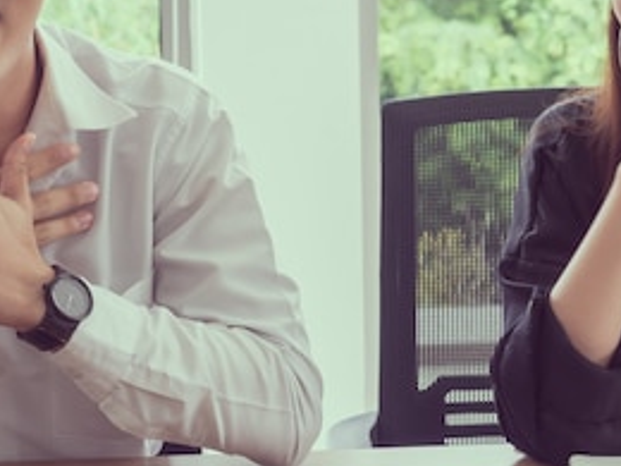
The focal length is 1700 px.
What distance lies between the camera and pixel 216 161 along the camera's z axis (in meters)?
1.86

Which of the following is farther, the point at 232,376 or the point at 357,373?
the point at 357,373

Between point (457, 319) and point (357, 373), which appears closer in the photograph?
point (457, 319)

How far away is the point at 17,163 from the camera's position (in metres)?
1.72

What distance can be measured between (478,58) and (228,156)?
1.37m

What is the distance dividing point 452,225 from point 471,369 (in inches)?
7.1

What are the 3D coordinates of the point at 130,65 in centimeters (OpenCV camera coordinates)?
(-20, -19, 191)

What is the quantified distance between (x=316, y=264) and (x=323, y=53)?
0.38 metres

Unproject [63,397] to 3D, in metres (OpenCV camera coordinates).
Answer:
(-0.27, 0.18, 1.84)

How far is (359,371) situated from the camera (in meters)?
3.12

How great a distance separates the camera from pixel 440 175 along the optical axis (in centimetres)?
210

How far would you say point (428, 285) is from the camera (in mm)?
2102

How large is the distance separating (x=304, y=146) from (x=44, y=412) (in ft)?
4.28

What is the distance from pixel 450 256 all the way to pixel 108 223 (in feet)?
1.56

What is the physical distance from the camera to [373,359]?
3.10 meters

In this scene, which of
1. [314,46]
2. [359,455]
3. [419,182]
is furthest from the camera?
[314,46]

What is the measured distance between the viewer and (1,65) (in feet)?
5.66

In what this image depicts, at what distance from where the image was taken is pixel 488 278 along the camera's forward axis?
2139 mm

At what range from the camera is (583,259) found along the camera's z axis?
1.71 meters

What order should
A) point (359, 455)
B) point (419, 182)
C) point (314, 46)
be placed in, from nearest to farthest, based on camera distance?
point (359, 455)
point (419, 182)
point (314, 46)

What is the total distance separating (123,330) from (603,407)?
0.46m

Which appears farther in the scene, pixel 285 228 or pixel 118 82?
pixel 285 228

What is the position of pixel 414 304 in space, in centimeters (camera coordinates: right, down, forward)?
(13, 9, 209)
